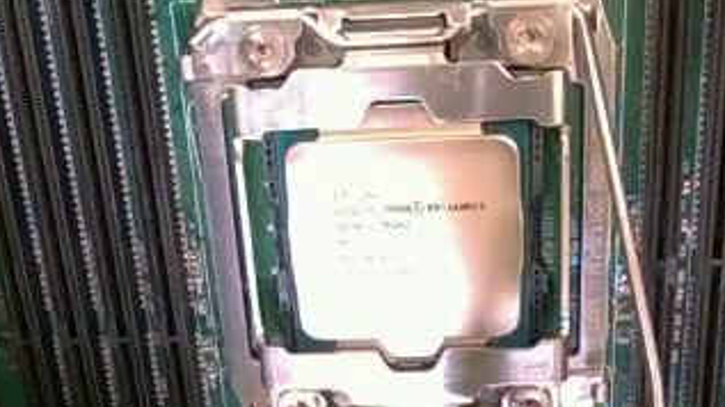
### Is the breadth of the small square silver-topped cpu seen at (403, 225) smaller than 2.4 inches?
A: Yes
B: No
A

